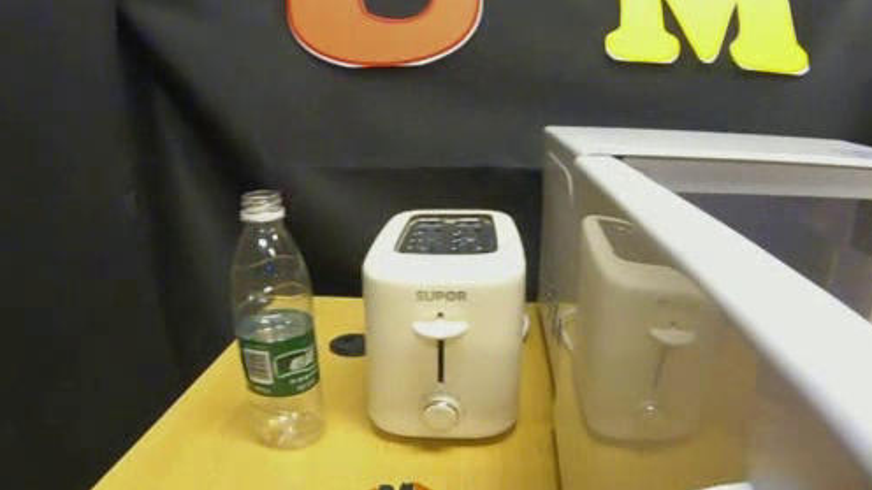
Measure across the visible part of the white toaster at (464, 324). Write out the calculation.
Actual span: about 10.9 cm
Opposite edges: (366, 324), (524, 324)
Apparent span = 524 - 366 = 158 px
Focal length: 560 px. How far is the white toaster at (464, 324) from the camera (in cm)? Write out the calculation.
Distance = focal length * actual span / apparent span = 560 * 10.9 / 158 = 38.6 cm
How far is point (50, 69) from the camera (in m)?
0.561
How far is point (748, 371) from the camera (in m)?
0.105
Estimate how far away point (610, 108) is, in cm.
70.5
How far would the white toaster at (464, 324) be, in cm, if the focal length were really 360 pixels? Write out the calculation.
Distance = focal length * actual span / apparent span = 360 * 10.9 / 158 = 24.8 cm
